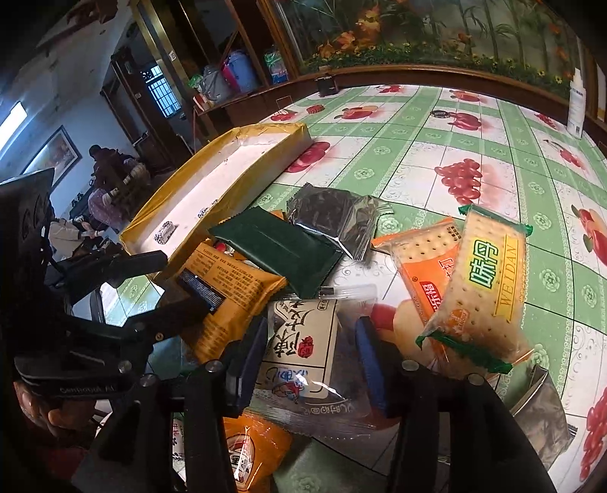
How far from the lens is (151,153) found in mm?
2991

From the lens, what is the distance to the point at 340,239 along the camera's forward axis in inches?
6.47

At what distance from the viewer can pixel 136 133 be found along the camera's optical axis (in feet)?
9.903

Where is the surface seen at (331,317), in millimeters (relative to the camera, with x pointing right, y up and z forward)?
(11, -28, 112)

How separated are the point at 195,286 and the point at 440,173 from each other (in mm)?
250

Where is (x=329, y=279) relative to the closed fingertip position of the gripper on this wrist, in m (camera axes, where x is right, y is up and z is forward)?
(0.013, 0.023, 0.042)

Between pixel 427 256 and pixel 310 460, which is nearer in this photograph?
pixel 310 460

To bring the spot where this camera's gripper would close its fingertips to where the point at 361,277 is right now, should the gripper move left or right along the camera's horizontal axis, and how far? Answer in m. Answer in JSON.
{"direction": "right", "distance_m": 0.036}

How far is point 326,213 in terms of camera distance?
0.596ft

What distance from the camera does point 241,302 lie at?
0.137 metres

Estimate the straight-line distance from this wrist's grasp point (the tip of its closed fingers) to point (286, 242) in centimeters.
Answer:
6.8

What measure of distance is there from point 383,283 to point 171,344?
0.188 meters

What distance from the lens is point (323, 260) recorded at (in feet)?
0.550

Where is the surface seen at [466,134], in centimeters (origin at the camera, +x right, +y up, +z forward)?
(22.6, 18.4, 24.4)

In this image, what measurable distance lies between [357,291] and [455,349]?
75 mm

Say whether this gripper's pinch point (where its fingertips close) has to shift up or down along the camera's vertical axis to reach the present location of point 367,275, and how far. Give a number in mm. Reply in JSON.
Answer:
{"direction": "up", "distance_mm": 26}

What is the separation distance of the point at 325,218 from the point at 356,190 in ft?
0.228

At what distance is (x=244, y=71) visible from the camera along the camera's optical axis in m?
1.180

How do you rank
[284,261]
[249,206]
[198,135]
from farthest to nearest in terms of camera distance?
[198,135] > [249,206] > [284,261]

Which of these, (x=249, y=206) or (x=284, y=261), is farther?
(x=249, y=206)

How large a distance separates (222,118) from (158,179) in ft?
7.559

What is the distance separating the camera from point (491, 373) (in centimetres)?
8.7

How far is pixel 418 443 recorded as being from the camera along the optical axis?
0.133 feet

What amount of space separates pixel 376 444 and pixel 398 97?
0.575 m

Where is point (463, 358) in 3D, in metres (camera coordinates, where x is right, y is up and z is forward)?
(0.079, -0.050, 0.093)

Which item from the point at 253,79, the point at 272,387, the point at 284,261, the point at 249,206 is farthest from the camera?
the point at 253,79

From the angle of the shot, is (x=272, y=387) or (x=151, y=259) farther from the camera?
(x=151, y=259)
